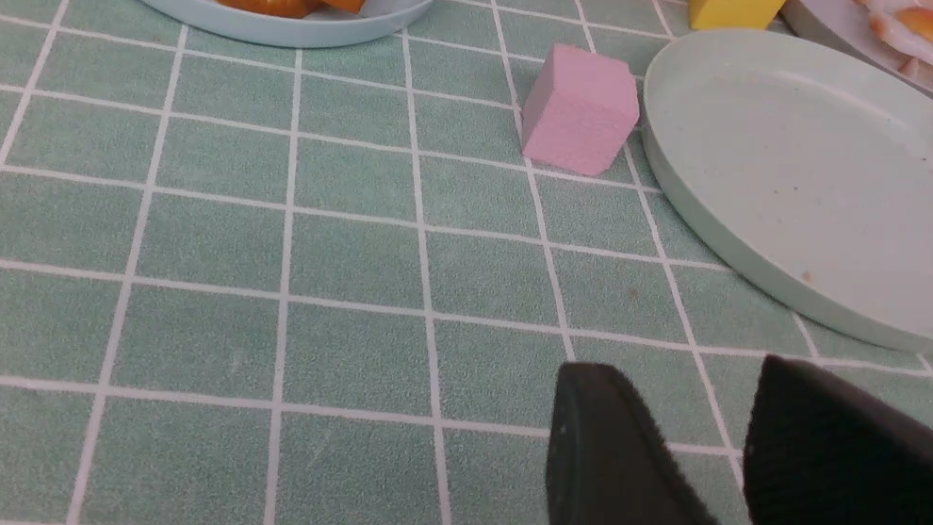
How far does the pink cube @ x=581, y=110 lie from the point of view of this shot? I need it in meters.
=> 0.322 m
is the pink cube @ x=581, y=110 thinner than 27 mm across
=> no
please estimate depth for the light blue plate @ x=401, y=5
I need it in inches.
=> 15.3 in
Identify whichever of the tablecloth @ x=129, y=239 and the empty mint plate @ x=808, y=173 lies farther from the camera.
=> the empty mint plate
